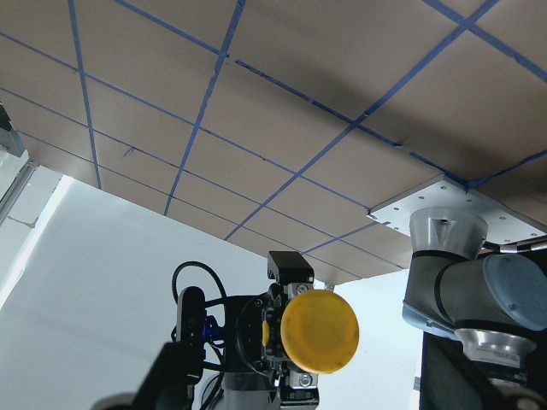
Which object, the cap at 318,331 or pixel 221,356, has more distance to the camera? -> Pixel 221,356
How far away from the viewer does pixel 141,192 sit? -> 129.1 cm
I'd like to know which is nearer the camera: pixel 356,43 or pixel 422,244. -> Pixel 356,43
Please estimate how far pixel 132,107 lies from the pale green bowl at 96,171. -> Not visible
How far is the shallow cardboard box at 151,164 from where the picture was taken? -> Shallow cardboard box not found
